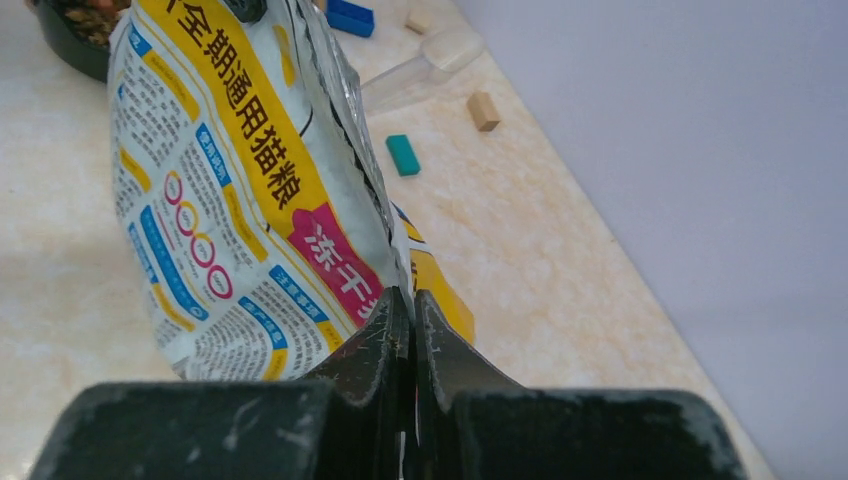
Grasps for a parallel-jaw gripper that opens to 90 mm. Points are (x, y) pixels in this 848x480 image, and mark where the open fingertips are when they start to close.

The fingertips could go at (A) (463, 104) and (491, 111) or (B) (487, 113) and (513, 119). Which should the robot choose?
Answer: A

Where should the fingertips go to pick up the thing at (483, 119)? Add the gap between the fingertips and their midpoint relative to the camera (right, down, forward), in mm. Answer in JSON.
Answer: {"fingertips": [[470, 93], [486, 137]], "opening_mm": 78, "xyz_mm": [76, -182, 615]}

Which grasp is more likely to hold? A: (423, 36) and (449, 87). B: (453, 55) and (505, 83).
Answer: A

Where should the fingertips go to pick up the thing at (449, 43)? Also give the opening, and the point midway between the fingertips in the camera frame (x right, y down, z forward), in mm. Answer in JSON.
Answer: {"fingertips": [[421, 38], [466, 79]], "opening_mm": 83, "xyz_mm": [28, -256, 600]}

